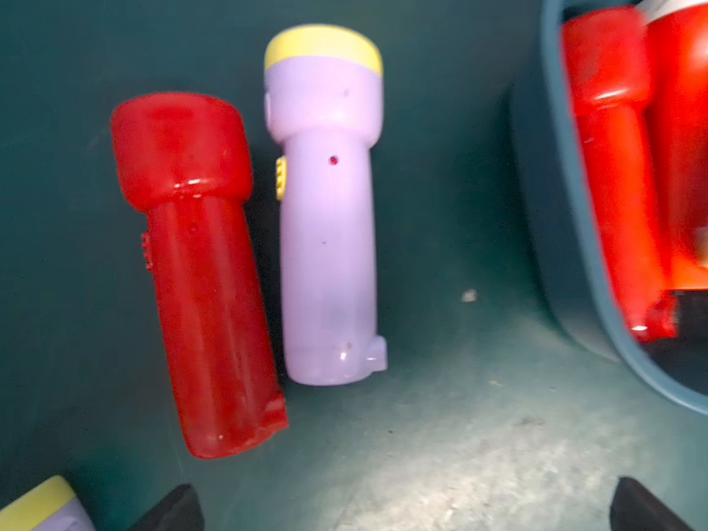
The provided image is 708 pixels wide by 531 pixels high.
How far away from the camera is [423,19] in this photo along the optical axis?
18.5 cm

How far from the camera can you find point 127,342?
19.0 centimetres

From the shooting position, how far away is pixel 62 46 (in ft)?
0.63

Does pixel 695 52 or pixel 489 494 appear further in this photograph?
pixel 489 494

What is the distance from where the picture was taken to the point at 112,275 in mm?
190

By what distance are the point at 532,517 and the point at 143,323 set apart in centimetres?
18.9

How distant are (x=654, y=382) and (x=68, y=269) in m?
0.23

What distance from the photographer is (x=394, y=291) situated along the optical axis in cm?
18.6

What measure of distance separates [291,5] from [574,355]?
200mm

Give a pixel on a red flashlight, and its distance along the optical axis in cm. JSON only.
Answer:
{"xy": [198, 272], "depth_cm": 15.2}

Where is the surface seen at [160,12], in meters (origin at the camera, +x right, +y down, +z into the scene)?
(-0.085, -0.106, 0.190)

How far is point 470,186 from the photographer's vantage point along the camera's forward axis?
0.603 feet

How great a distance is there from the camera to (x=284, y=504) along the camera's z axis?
187 mm

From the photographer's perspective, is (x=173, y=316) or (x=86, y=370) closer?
(x=173, y=316)

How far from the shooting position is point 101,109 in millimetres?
190

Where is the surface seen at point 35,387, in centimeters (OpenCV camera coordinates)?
(-13.0, 4.6, 19.1)

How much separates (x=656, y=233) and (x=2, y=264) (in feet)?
0.89
